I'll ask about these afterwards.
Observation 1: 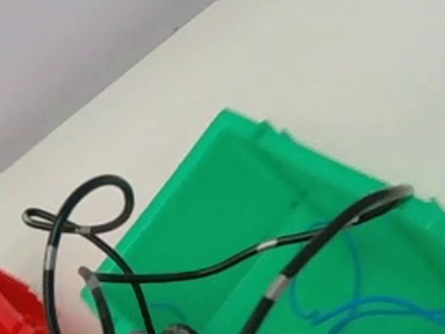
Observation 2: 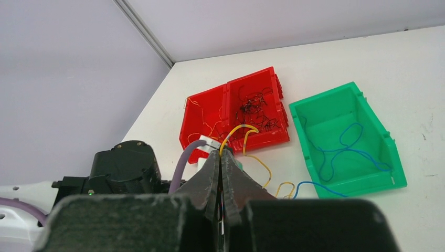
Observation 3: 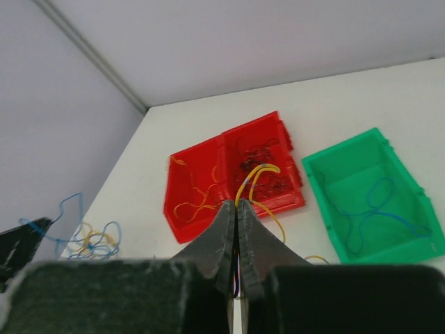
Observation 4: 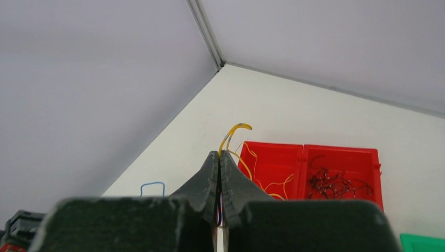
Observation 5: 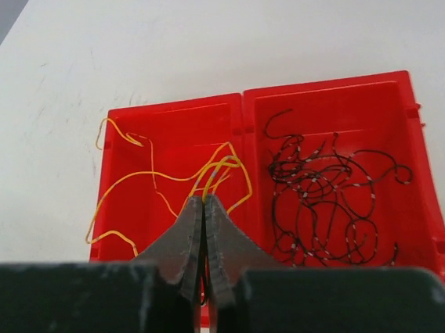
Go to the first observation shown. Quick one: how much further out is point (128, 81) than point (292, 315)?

10.2in

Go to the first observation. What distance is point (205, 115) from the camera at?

20.3in

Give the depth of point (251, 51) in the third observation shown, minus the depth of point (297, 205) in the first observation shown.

12.4in

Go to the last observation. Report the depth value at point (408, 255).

9.6in

